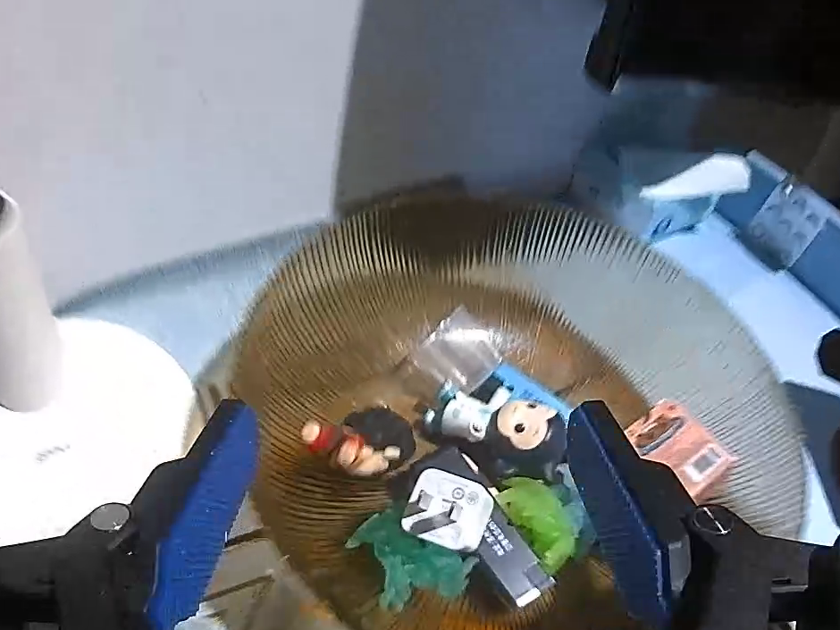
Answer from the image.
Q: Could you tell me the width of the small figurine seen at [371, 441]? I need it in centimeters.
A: 4.2 centimeters
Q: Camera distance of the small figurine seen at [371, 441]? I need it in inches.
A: 8.9 inches
